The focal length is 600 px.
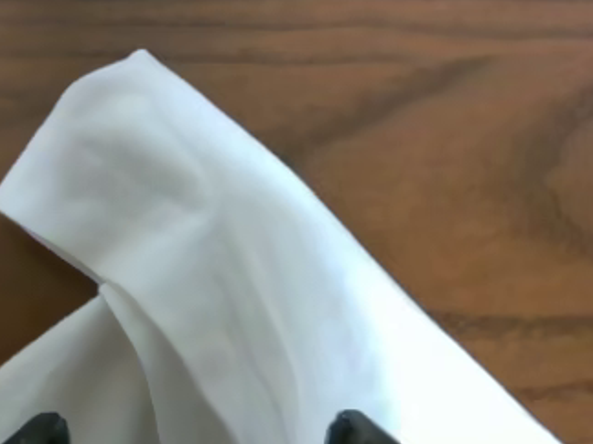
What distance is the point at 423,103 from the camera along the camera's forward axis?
165 mm

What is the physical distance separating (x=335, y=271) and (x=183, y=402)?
4.1 cm

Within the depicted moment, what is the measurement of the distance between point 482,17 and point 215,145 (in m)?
0.098

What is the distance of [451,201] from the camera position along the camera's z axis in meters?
0.157

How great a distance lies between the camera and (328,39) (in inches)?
6.45

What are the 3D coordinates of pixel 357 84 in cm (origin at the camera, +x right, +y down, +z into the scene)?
(1.5, -3.6, 16.1)

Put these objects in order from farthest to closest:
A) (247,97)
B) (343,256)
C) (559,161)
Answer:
(559,161) > (247,97) > (343,256)

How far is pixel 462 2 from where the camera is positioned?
181 millimetres

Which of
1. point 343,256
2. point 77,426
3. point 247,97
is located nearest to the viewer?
point 77,426

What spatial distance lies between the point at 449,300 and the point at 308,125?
0.179 ft

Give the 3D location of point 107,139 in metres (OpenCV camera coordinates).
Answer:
(-0.040, -0.017, 0.121)

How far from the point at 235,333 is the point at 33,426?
0.147ft

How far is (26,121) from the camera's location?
13.2 centimetres

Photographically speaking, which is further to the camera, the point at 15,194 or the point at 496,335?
the point at 496,335

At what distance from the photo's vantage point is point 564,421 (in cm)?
14.6

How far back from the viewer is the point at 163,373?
4.33 inches

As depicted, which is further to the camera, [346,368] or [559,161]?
[559,161]

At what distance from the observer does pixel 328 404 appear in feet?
0.388

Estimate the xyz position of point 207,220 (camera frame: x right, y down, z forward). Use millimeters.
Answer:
(-18, 0, 120)

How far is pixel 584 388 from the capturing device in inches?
5.92

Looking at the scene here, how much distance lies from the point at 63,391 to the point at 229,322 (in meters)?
0.034

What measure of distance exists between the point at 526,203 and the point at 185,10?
10.1 centimetres
